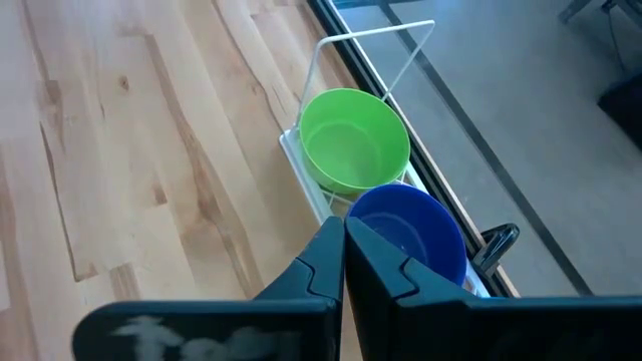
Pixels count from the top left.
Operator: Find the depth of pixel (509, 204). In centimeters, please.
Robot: 154.0 cm
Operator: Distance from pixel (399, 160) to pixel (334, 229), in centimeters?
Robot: 26.7 cm
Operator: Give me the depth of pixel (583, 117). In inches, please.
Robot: 76.7 in
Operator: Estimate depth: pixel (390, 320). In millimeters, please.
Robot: 63 mm
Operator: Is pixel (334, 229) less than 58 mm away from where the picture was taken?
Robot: no
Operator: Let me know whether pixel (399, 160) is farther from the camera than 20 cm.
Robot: yes
